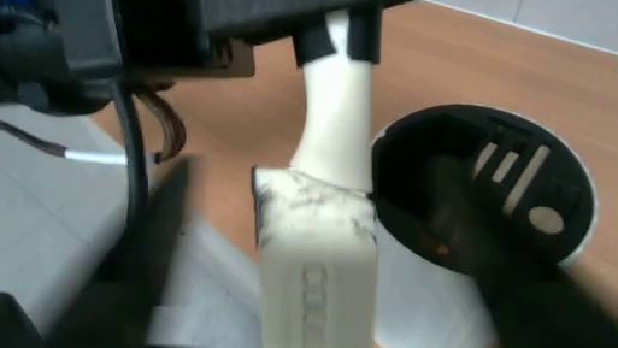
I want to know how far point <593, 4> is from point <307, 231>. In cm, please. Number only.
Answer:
65.2
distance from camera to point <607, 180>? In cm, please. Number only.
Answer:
50.3
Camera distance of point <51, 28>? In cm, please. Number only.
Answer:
14.0
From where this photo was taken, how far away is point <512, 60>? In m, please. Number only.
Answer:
0.674
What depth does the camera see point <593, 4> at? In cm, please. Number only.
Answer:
58.0
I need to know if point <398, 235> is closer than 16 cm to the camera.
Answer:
No.
